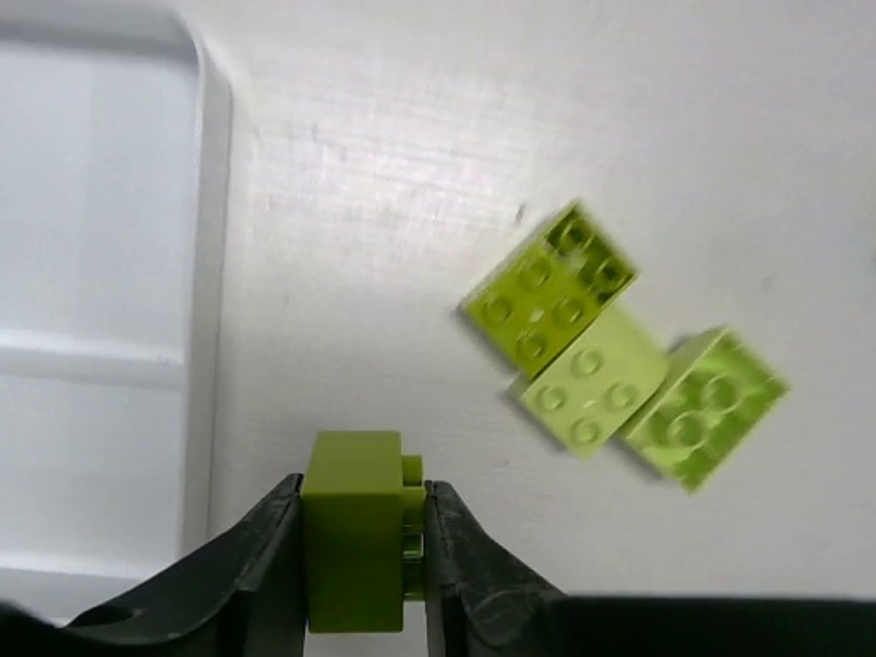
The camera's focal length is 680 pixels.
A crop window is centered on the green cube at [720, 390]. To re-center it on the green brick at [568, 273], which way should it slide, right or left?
left
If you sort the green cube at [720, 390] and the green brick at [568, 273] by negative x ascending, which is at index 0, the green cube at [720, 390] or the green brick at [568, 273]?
the green cube
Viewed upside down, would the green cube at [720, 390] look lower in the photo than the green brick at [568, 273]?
no
